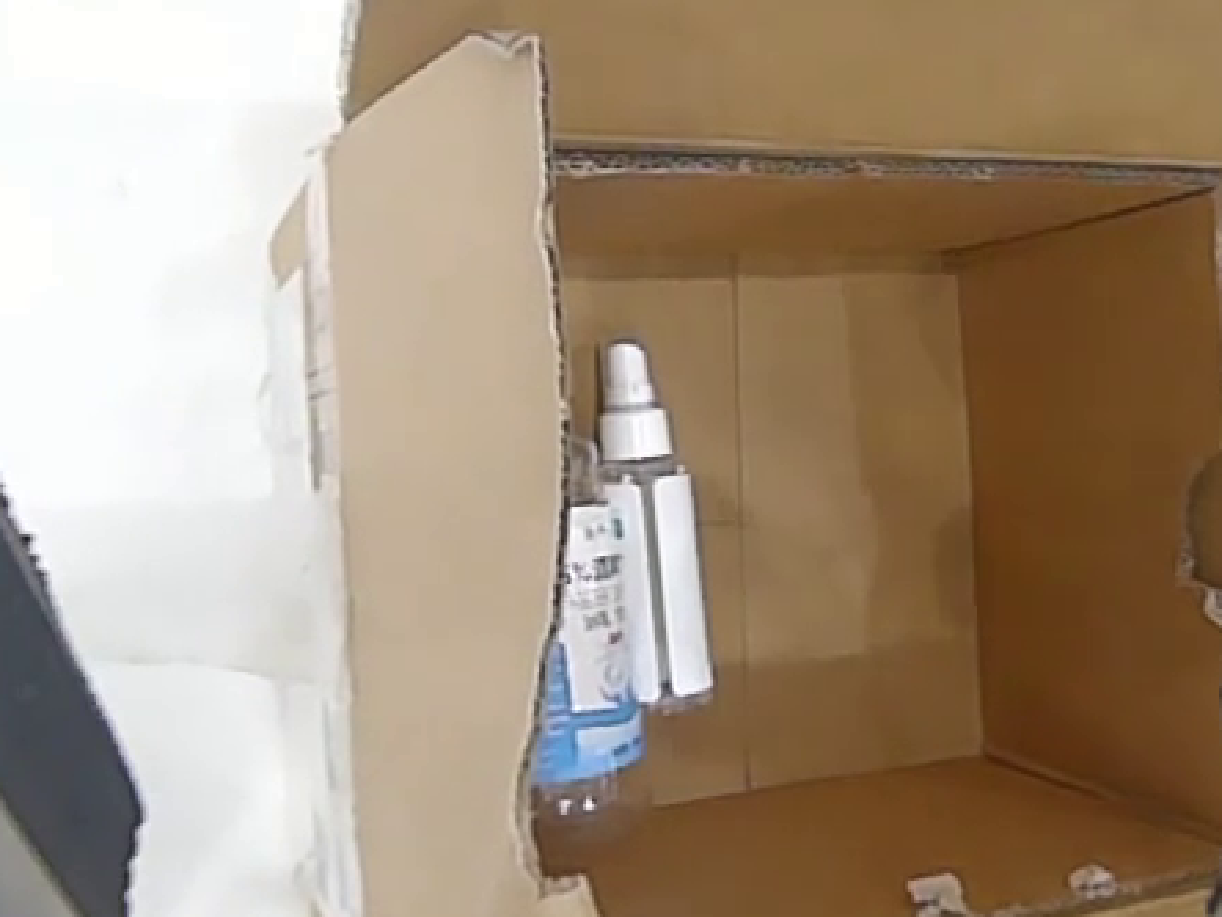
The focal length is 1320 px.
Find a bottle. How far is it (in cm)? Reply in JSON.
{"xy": [672, 645], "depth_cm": 49.2}
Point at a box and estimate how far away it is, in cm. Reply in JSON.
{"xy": [843, 70], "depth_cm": 35.2}
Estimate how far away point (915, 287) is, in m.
0.572
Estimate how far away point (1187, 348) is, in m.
0.459
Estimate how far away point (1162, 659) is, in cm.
47.4
